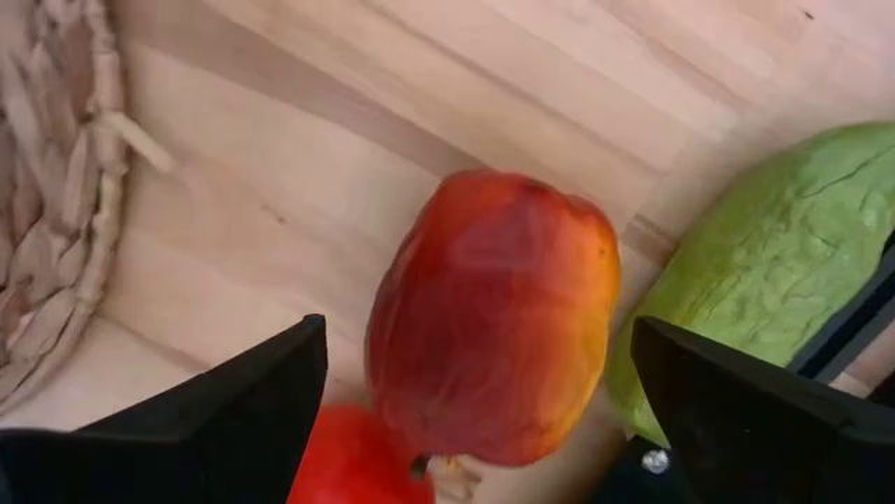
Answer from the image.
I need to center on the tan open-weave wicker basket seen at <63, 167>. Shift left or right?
left
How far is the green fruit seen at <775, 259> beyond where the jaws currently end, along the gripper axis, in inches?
around 1.1 in
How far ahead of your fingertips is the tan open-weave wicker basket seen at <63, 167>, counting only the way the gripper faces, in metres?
around 0.072 m
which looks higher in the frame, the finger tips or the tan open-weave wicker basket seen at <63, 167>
the tan open-weave wicker basket seen at <63, 167>
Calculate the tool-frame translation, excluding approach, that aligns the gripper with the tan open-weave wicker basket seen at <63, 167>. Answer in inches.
6.0 in left, 1.1 in up
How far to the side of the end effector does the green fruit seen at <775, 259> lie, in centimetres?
8.7 cm right
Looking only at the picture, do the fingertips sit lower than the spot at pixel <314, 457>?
no
